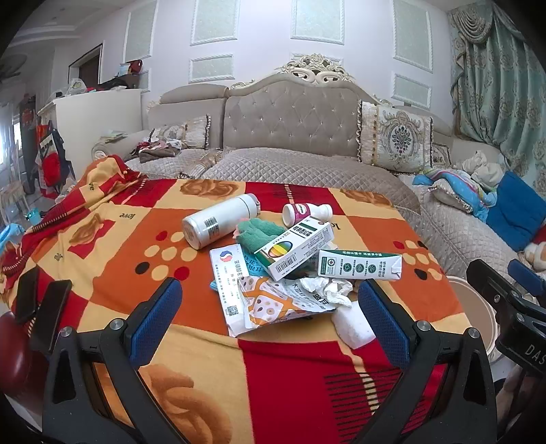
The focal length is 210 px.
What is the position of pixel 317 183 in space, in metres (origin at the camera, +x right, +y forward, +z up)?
(0.258, 1.120, 0.219)

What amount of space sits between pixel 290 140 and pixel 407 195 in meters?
0.94

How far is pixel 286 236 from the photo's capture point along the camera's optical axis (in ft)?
0.95

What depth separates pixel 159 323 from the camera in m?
0.08

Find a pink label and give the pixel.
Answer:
[305,212]

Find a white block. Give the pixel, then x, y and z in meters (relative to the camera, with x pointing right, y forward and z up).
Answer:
[353, 324], at (0.100, 0.216, -0.121)

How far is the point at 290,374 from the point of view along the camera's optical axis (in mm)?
190

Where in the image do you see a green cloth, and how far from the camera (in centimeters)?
(258,234), 32.4 centimeters

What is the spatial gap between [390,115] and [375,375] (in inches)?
64.47

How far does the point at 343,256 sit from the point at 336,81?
1742 mm

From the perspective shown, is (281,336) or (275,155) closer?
(281,336)

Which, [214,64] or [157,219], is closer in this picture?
[157,219]

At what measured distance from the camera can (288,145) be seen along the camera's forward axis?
155.7 centimetres

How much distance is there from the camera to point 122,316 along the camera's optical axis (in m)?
0.23

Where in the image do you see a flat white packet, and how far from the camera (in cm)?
[229, 283], 25.9 cm

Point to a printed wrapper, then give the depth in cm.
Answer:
(273, 302), 20.3 cm

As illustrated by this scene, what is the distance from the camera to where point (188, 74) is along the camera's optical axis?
5.107ft

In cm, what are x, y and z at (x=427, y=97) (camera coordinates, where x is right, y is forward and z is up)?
(156.5, 136.5, 124.6)

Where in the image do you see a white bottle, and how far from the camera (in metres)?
(218,224), 0.372 metres

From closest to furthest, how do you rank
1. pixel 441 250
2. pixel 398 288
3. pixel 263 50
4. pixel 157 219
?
pixel 398 288, pixel 157 219, pixel 441 250, pixel 263 50

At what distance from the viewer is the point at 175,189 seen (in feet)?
1.99

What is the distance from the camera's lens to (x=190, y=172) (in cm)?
114.6

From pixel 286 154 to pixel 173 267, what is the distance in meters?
1.25
